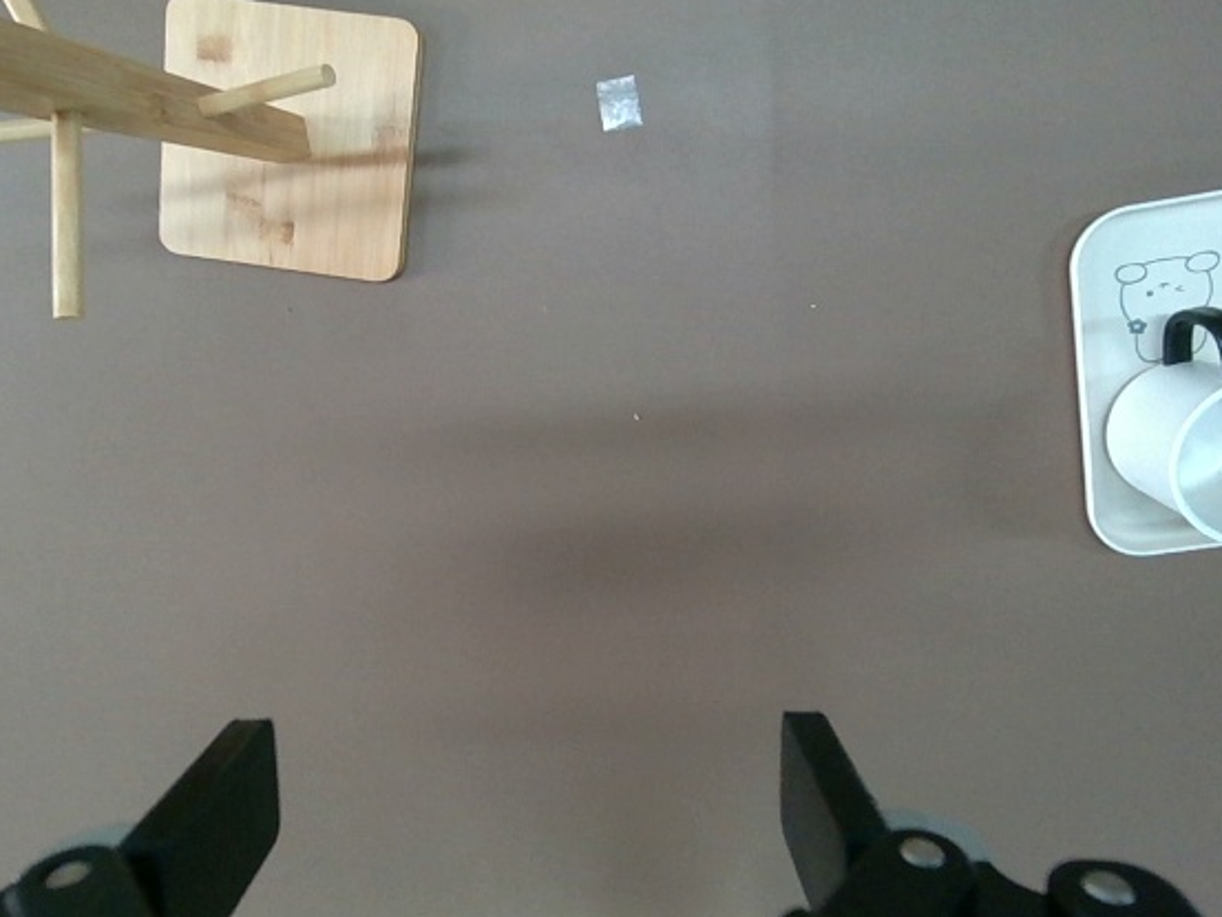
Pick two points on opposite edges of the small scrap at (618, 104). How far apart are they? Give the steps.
True span ≈ 3.2 cm
Edges: (614, 77), (623, 130)
Apparent span = √((623 - 614)² + (130 - 77)²) = 54 px
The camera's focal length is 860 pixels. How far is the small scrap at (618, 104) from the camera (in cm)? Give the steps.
Distance from the camera = focal length × true span / apparent span = 860 × 3.2 / 54 = 51.0 cm
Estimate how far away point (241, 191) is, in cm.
54.6
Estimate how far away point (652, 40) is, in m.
0.51
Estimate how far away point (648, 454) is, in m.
0.56
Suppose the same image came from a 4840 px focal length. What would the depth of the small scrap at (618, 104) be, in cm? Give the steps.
Distance from the camera = focal length × true span / apparent span = 4840 × 3.2 / 54 = 286.8 cm
